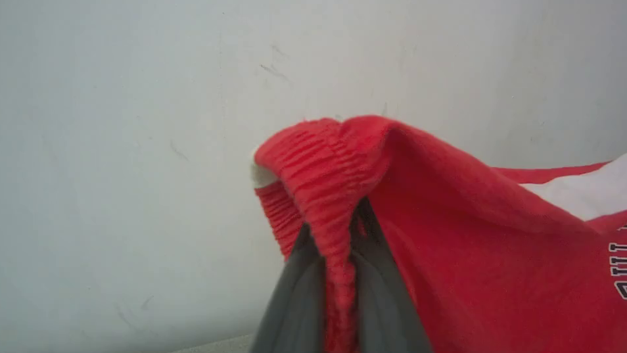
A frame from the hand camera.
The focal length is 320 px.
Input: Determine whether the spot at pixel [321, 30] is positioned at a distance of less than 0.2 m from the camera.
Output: No
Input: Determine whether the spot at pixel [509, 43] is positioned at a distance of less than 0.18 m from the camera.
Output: No
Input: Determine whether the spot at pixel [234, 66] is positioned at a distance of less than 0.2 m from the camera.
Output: No
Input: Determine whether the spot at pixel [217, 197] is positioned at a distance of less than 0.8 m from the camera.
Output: Yes
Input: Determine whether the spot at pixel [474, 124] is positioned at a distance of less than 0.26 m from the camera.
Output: No
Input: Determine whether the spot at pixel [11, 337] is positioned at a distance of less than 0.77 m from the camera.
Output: Yes
